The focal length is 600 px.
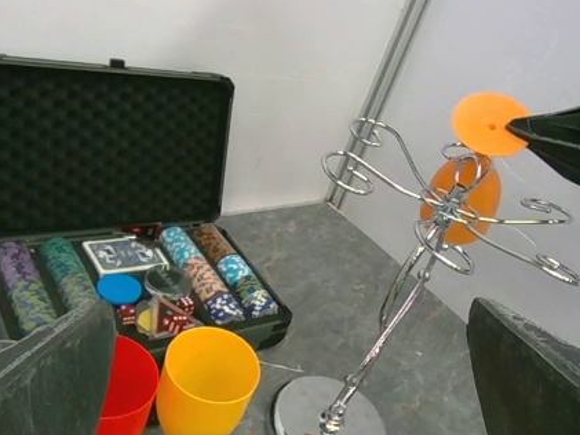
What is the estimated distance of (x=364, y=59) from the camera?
1.035m

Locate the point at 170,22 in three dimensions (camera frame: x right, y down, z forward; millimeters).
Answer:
(-154, -250, 777)

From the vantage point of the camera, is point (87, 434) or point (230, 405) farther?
point (230, 405)

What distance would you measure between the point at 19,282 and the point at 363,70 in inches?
26.37

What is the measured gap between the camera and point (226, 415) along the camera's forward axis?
0.469 meters

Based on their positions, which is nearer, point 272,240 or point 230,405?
point 230,405

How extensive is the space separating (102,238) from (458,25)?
25.59 inches

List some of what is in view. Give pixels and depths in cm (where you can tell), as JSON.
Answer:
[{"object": "rack", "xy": [328, 426], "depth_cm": 64.9}, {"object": "wine glass", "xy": [462, 196]}]

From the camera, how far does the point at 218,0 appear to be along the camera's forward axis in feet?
2.631

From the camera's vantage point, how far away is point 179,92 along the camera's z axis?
0.778 meters

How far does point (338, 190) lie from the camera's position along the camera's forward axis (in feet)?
3.894

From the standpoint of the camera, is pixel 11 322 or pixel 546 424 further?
pixel 11 322

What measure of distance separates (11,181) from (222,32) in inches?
13.48

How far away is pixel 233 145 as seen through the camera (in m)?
0.963

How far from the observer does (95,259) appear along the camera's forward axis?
2.361 ft

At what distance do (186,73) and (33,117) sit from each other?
0.198m

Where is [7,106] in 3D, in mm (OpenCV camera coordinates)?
(-310, -122, 663)

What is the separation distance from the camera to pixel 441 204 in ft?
1.715
